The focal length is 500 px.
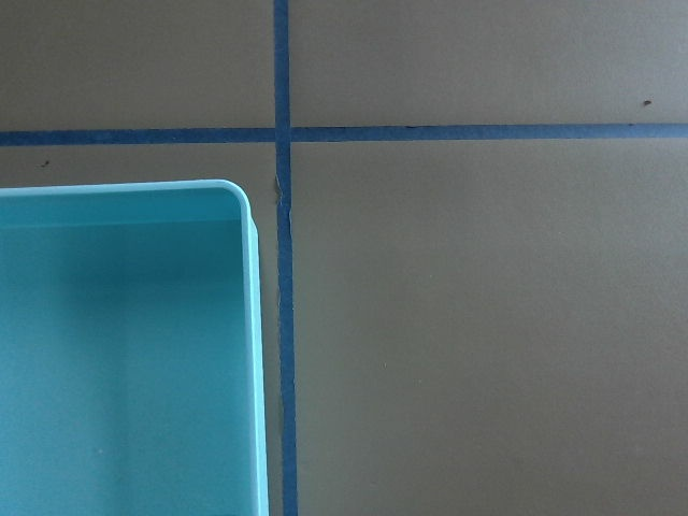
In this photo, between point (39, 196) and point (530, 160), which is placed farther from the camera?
point (530, 160)

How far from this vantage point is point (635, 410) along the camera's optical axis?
35.5 centimetres

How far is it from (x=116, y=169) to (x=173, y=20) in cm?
10.9

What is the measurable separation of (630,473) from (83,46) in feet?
1.593

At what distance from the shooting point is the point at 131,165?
338 mm

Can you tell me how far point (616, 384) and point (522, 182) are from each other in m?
0.159

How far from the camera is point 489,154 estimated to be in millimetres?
351

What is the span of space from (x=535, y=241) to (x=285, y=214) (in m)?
0.178

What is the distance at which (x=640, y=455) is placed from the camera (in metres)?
0.355

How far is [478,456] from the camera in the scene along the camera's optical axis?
13.76 inches

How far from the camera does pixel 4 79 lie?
33.4 cm

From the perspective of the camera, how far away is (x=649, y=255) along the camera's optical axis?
356mm

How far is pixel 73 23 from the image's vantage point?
1.105 feet

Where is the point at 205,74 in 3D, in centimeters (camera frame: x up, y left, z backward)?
(12.5, 9.6, -34.1)

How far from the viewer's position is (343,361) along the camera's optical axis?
345 mm

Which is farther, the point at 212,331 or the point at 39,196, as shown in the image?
the point at 212,331

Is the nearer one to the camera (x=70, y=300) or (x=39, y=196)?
(x=39, y=196)

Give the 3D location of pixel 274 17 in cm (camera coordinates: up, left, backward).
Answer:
(16.5, 4.9, -34.4)

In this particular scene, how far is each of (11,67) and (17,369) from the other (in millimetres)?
204

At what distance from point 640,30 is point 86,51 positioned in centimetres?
39.0

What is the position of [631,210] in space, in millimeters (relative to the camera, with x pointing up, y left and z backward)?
(33, -205, -356)
